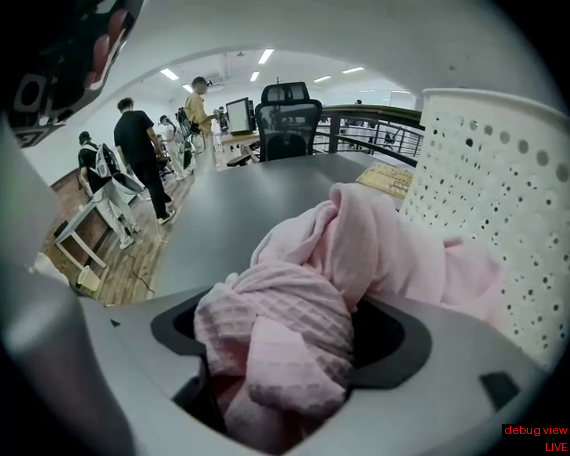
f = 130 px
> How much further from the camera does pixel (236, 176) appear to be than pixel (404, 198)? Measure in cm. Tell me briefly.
Pixel (236, 176) sits deeper in the scene than pixel (404, 198), by 17.5 centimetres.
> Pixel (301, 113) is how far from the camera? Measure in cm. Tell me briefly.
The camera sees pixel (301, 113) at a depth of 79.6 centimetres.
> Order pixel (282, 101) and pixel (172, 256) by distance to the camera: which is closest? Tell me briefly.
For pixel (282, 101) versus pixel (172, 256), closer to the camera is pixel (172, 256).
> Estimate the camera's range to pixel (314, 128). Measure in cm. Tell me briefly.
The distance between the lens and pixel (314, 128) is 84.5 centimetres.
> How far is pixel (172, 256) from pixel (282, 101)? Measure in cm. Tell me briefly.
In the real scene, pixel (172, 256) and pixel (282, 101) are separated by 111.1 centimetres, point to point.
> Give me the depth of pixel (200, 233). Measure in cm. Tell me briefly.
Relative to the camera, pixel (200, 233) sits at a depth of 21.9 centimetres.
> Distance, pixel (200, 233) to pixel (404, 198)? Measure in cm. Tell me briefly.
Pixel (200, 233) and pixel (404, 198) sit about 41.6 centimetres from each other.
